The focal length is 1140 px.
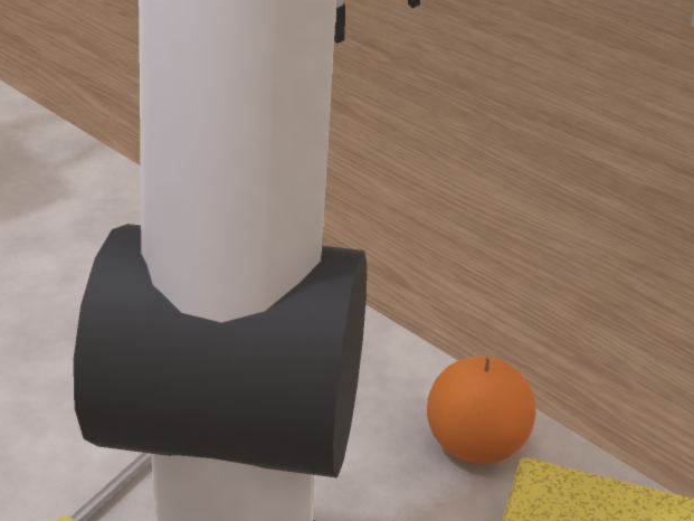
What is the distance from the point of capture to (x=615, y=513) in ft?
2.136

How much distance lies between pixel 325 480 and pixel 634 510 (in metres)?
0.189

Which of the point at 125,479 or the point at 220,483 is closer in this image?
the point at 220,483

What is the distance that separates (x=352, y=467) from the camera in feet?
2.383

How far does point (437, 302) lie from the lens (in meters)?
1.919

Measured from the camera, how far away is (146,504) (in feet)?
2.277

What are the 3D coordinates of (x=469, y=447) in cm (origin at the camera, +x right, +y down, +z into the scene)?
(7.6, 11.5, 70.3)

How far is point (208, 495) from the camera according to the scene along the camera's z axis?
1.672 feet

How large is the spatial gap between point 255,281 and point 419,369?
1.214 feet

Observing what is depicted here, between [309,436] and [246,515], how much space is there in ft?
0.245

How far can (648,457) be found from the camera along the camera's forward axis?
1.624m

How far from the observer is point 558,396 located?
1729 mm

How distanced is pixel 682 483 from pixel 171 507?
1204 millimetres

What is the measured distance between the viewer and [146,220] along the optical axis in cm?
46.9

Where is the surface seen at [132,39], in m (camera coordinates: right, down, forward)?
(-0.519, -0.534, 2.775)

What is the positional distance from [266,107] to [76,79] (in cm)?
225.1

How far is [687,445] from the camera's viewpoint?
5.407 feet

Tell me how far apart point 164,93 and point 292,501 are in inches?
8.01

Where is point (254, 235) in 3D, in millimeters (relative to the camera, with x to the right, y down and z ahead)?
(-36, -10, 450)
